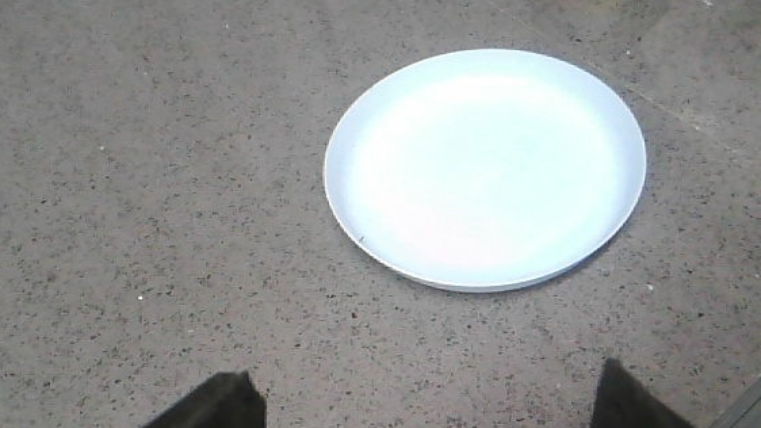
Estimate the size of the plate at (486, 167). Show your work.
Real span ≈ 18.2 cm
Opposite edges: (324, 170), (645, 170)
Span in the image = 645 - 324 = 321 px
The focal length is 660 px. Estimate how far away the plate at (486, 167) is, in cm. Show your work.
Depth = focal length * real span / span in the image = 660 * 18.2 / 321 = 37.4 cm
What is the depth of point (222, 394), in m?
0.102
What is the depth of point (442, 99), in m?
0.435
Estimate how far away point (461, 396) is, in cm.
32.1
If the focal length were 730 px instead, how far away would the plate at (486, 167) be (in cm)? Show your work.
Depth = focal length * real span / span in the image = 730 * 18.2 / 321 = 41.4 cm
